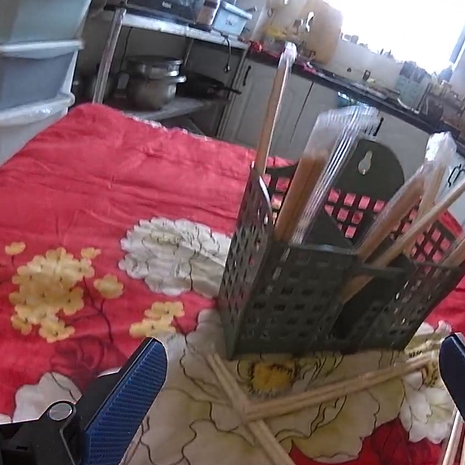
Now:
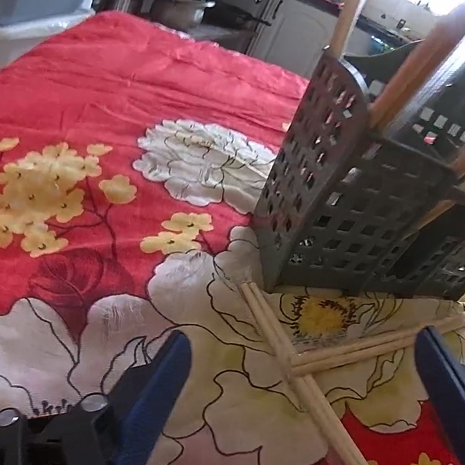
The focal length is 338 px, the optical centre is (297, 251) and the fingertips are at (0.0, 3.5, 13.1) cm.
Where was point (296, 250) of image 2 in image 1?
[244, 328]
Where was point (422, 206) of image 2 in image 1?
[339, 284]
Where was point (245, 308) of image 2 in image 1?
[210, 374]
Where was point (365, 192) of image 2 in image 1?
[287, 282]
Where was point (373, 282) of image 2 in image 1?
[317, 344]
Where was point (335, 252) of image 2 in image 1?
[277, 326]
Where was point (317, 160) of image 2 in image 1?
[249, 261]
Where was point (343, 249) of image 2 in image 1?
[282, 323]
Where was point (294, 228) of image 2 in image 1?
[240, 312]
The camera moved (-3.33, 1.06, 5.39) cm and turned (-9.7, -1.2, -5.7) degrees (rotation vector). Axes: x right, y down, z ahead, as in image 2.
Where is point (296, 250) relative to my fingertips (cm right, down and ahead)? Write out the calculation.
Same point in image 1: (244, 328)
Lens distortion: small
With the camera's turn undone = (244, 328) rotated by (9.7, 1.2, 5.7) degrees = (248, 264)
Parallax in x = 248 − 296 = -48 px
Pixels from centre = 248 − 297 = -49 px
Depth = (focal length × move right − pixels from centre × move ahead) / parallax = (338 × (-3.33) − (-49) × 5.39) / (-48) = (-1125.54 − (-264.11)) / (-48) = -861.43 / (-48) = 17.9 cm
Right of the camera = (x − centre x) × depth / focal length = (296 − 297) × 17.9 / 338 = -0.1 cm
Down from the camera = (y − centre y) × depth / focal length = (250 − 251) × 17.9 / 338 = -0.1 cm
From the fingertips = (right, down, depth) − fingertips = (-0.1, -0.1, 17.9) − (0.0, 3.5, 13.1) = (-0.1, -3.6, 4.8) cm
Would closing now pinch that exact spot? no
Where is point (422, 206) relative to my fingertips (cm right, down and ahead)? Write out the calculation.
Same point in image 1: (339, 284)
Lens distortion: too large to triangulate
Estimated depth ≈ 16.4 cm
Right of the camera ≈ 6.4 cm
Down from the camera ≈ -2.3 cm
From the fingertips = (right, down, depth) − fingertips = (6.4, -2.3, 16.4) − (0.0, 3.5, 13.1) = (6.4, -5.8, 3.3) cm
Would closing now pinch that exact spot? no
